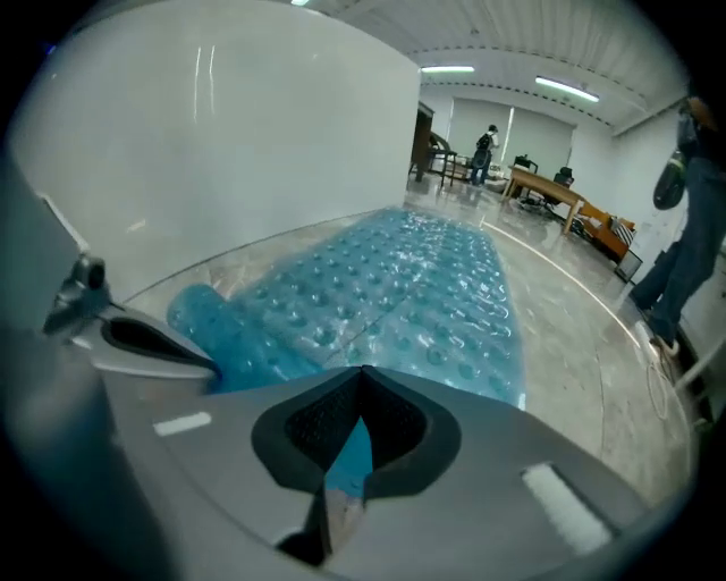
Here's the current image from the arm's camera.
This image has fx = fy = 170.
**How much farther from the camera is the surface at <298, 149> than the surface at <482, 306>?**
7.2 cm

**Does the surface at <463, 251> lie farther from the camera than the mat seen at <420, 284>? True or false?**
True

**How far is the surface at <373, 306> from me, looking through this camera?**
23.8 cm

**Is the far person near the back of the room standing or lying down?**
The far person is standing.

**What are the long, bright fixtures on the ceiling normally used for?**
Lighting the room

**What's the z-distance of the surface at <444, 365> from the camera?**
17.3 cm

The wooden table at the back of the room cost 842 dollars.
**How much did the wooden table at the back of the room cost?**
842 dollars

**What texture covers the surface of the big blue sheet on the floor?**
Rows of round bumps

